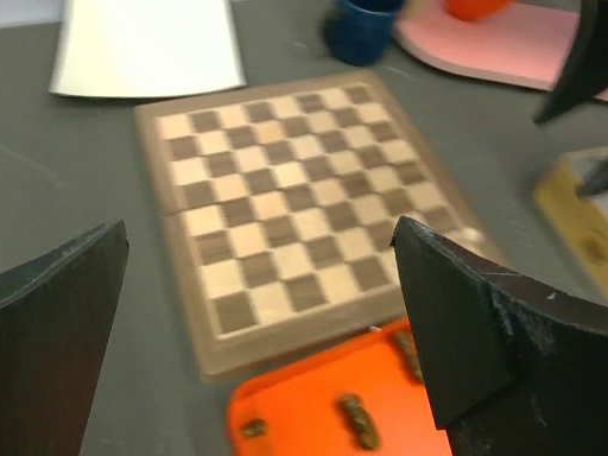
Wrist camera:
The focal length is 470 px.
* **lateral gap to the orange tray at pixel (x=295, y=397) (millimeters; positive means right):** 29
* **axial distance tip to the orange tray at pixel (x=295, y=397) (millimeters):** 14
